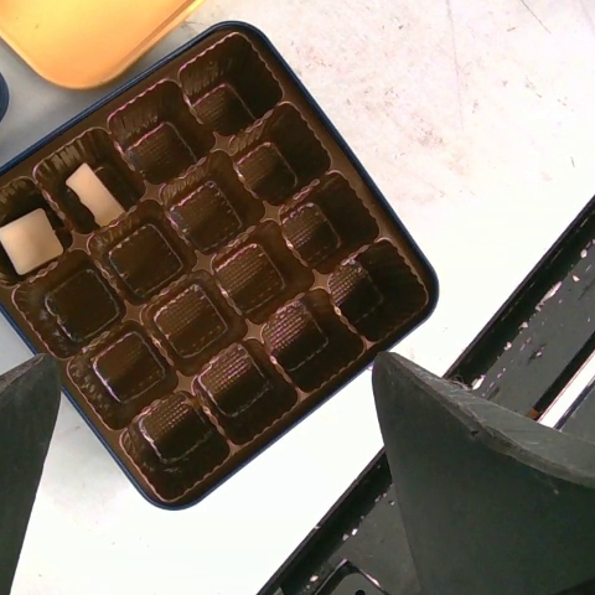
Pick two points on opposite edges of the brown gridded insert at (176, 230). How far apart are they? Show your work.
True size ≈ 18.2 cm
Edges: (87, 114), (311, 408)
Size in pixels = √((311 - 87)² + (408 - 114)²) = 370 px
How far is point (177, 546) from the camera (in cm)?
30.9
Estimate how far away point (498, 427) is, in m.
0.091
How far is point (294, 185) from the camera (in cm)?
31.7
